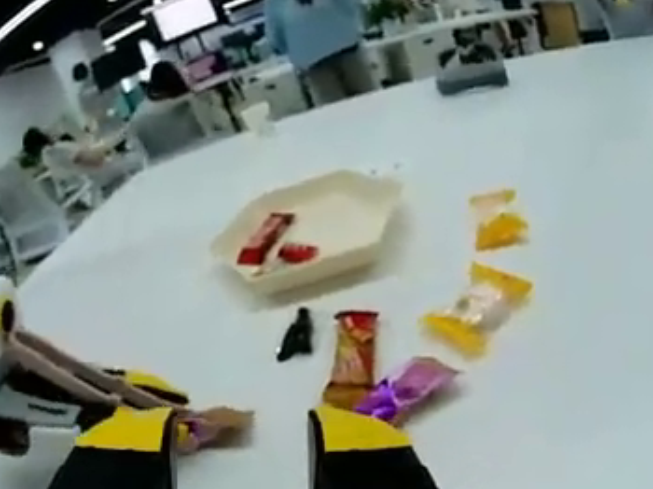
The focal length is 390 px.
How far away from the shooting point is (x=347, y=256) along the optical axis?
33.9 centimetres

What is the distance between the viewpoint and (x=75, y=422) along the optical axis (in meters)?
0.176

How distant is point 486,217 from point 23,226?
7.279 feet

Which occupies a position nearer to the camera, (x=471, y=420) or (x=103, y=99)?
(x=471, y=420)

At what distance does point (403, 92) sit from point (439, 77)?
0.147m

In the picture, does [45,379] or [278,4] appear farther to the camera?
[278,4]

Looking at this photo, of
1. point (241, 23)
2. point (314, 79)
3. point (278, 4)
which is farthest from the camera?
point (241, 23)

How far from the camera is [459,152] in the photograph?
20.70 inches

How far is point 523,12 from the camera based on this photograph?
2.586 metres

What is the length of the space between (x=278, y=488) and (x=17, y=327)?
0.193m

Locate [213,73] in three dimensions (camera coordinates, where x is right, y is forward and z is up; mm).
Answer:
(-823, 2726, 1311)

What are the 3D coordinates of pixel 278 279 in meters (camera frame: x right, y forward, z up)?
(-0.041, 0.344, -0.030)

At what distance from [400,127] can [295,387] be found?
0.549 metres

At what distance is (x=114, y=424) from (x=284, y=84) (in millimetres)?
2779

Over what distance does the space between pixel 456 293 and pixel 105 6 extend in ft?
18.488

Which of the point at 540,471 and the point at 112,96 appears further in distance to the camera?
the point at 112,96

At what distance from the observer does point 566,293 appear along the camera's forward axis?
0.258 metres

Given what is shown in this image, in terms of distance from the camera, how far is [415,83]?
0.988m

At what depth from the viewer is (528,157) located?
17.76 inches

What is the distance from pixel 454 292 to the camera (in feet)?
0.992

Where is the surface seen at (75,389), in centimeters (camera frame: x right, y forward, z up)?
(-14.9, 19.5, -9.3)

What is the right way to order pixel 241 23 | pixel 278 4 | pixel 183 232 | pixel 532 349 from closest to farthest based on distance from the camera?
pixel 532 349, pixel 183 232, pixel 278 4, pixel 241 23

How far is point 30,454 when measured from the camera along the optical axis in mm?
238
